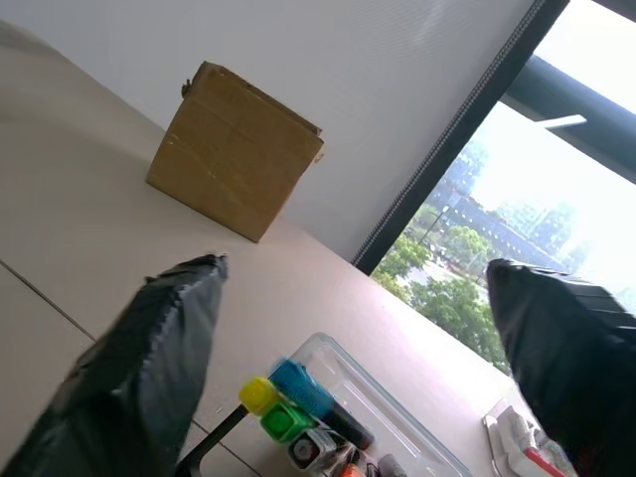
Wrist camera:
Q1. Depth reading at the surface at 609,354? I need it in inches.
A1. 2.4 inches.

Q2. Depth estimate for the surface at 244,174, please. I need it in inches.
A2. 16.1 inches.

Q3. Quick check: how far is the surface at 195,296 from the surface at 595,322? I need it in inches.
A3. 2.8 inches.

